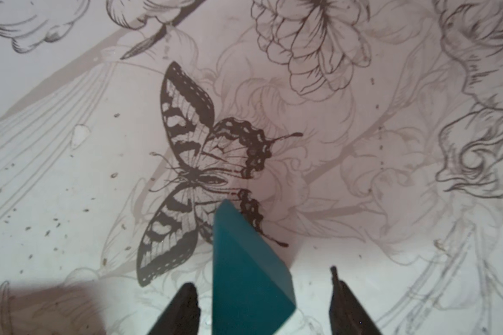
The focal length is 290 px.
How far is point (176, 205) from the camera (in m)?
0.13
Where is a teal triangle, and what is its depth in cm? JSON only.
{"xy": [254, 299], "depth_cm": 9.4}
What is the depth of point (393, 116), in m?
0.13
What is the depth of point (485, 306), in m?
0.12
